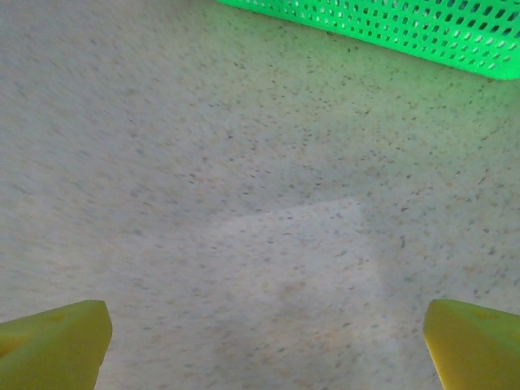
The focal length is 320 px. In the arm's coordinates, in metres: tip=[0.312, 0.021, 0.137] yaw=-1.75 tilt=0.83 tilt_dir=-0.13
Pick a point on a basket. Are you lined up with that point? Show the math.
Basket: at (390, 24)
Where the gripper would land if it went straight down: (277, 318)
Gap right in the image ≈ 0.091 m
Gap up in the image ≈ 0.204 m
Image right, in the arm's axes = (cos(yaw), sin(yaw)) = (cos(-1.75), sin(-1.75)) = (-0.178, -0.984)
Image up, in the arm's axes = (-sin(yaw), cos(yaw)) = (0.984, -0.178)
Move = gap right × image right + gap up × image up = 0.091 × (-0.178, -0.984) + 0.204 × (0.984, -0.178) = (0.185, -0.126) m
Target = tip + move = (0.312, 0.021) + (0.185, -0.126) = (0.497, -0.105) m
Length of the move = √(0.185² + (-0.126)²) = 0.224 m
Lined up (within 0.02 m)? 0.224 ≥ 0.02, so no
